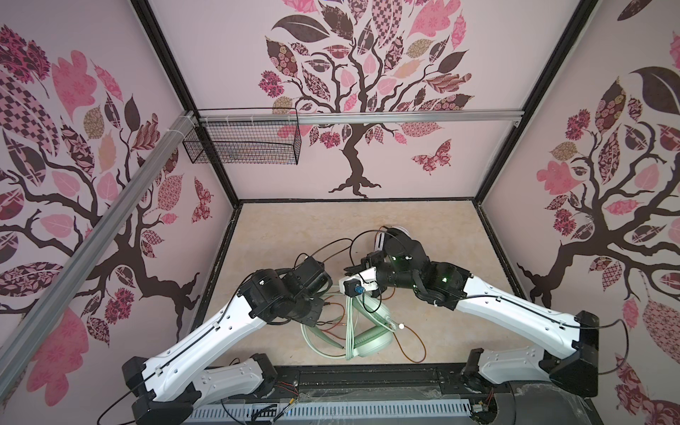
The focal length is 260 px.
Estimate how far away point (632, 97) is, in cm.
60.7
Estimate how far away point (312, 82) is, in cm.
86.0
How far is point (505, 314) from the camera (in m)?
0.448
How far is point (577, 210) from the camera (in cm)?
75.7
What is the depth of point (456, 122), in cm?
98.9
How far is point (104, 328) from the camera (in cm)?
59.9
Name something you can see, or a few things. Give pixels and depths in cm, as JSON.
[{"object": "white slotted cable duct", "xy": [245, 412], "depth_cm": 71.5}, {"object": "black base rail", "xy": [422, 380], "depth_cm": 77.4}, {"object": "black wire basket", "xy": [237, 131], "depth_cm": 94.5}]
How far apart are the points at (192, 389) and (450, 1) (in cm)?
109.5
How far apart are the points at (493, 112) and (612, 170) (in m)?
0.420
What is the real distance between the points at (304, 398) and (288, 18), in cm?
107.6
